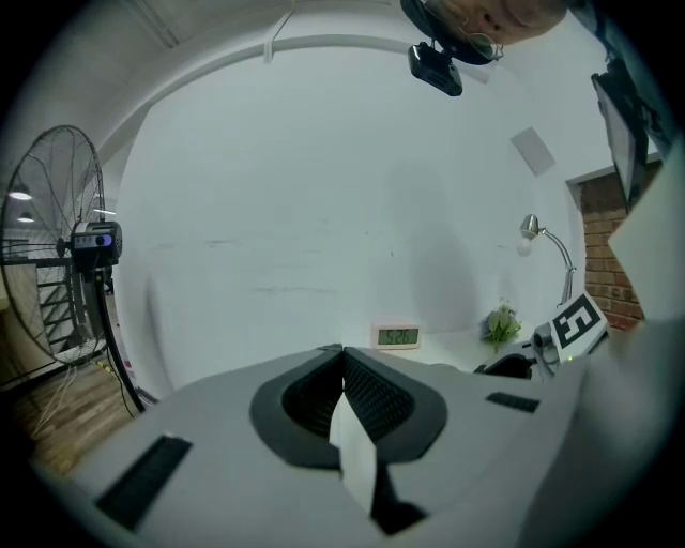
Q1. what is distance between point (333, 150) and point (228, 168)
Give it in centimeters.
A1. 36.3 centimeters

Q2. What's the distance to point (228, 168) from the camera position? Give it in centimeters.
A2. 43.0 centimeters

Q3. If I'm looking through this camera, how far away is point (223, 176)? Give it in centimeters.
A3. 43.2 centimeters

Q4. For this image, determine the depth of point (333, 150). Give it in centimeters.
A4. 43.3 centimeters

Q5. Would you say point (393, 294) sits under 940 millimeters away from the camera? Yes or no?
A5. Yes

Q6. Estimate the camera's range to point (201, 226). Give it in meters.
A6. 0.444 meters

